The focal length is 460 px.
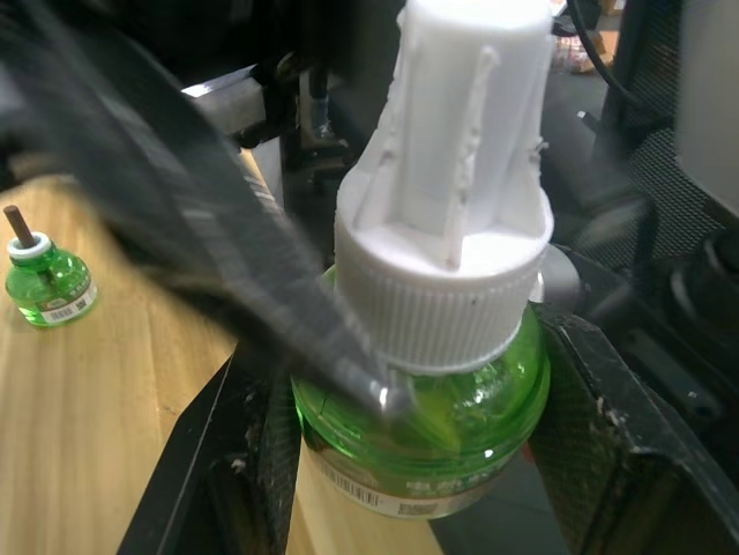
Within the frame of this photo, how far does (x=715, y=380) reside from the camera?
0.201 metres

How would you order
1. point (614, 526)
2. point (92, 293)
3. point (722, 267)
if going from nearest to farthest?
point (614, 526) < point (722, 267) < point (92, 293)

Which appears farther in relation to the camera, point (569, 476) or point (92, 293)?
point (92, 293)

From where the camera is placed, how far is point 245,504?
6.1 cm

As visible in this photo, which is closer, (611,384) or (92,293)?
(611,384)

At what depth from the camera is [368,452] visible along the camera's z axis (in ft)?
0.217

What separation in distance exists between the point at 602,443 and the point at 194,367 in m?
0.245

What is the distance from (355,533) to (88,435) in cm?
14.4

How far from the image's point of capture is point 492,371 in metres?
0.066

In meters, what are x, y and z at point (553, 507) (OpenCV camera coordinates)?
(0.030, 0.037, 0.072)

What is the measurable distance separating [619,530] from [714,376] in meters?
0.184

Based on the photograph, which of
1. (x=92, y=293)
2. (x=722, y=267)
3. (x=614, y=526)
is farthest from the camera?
(x=92, y=293)

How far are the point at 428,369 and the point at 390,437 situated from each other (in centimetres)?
1.2

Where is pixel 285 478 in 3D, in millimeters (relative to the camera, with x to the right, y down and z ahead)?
(-13, 32, 72)

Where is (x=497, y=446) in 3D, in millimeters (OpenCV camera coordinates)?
(19, 25, 67)

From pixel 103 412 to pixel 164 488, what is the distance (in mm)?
222

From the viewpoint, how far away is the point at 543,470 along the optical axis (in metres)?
0.075

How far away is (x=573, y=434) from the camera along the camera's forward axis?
6.7 cm

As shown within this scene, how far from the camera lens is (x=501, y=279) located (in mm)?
55

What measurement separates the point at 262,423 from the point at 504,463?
37 millimetres

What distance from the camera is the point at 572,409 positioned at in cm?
6.7

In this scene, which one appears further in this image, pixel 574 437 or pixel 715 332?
pixel 715 332

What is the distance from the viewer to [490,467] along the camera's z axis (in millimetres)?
67
